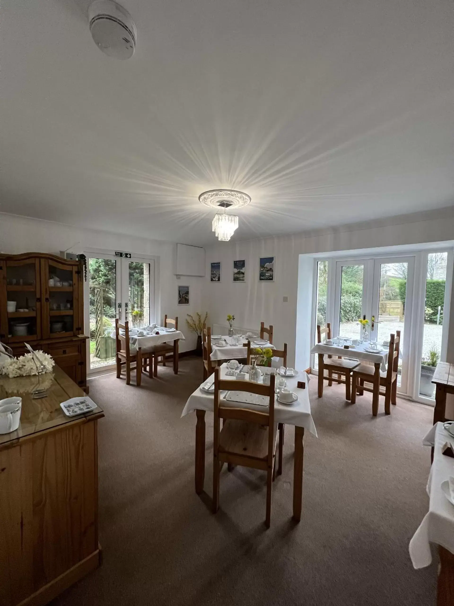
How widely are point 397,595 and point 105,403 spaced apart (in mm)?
3157

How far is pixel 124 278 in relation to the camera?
181 inches

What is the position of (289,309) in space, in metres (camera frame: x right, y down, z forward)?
(1.06, 0.10, 4.31)

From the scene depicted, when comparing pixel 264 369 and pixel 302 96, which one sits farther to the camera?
pixel 264 369

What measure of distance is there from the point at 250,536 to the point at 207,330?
223 centimetres

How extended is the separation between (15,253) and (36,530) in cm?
344

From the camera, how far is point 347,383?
3.51m

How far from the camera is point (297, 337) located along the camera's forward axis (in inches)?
169

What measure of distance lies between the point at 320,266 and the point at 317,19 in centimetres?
391

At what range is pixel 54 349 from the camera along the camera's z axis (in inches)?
131

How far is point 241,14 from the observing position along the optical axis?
85cm

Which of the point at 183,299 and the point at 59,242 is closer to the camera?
the point at 59,242

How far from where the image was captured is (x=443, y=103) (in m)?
1.21

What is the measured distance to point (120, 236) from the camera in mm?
4477

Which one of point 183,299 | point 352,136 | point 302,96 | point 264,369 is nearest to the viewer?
point 302,96

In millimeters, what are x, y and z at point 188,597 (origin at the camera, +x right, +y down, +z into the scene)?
(-192, 1471, 1281)

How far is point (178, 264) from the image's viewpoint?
5258 millimetres

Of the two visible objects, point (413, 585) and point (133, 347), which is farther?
point (133, 347)

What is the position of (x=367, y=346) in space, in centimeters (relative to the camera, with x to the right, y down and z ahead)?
(201, 62, 365)

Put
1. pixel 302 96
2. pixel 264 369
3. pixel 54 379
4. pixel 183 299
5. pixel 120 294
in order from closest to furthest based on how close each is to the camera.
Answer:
pixel 302 96
pixel 54 379
pixel 264 369
pixel 120 294
pixel 183 299

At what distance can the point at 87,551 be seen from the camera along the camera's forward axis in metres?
1.38

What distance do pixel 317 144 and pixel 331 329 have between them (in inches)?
133

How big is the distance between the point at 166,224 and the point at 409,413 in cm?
408
